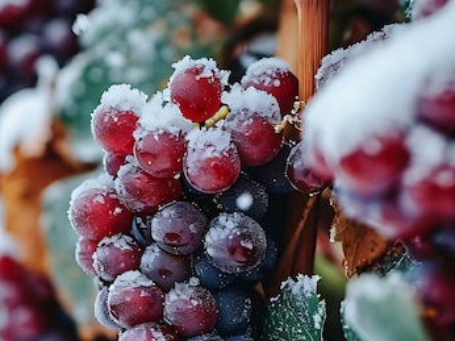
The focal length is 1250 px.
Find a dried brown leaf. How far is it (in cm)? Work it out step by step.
Location: (358, 242)
Endpoints: (334, 203), (374, 263)
Span in the image = √((374 − 334)² + (263 − 203)²) = 72 px
Physical span ≈ 2.2 cm
Depth = focal length × physical span ÷ span in the image = 1250 × 2.2 ÷ 72 = 38.2 cm
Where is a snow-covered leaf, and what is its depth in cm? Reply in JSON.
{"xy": [401, 333], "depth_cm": 29.8}
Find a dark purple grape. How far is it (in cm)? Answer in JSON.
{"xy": [442, 290], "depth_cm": 31.8}
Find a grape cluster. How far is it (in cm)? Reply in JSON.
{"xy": [187, 238], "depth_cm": 36.8}
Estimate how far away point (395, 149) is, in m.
0.29
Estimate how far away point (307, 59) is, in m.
0.38
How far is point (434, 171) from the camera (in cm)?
28.5
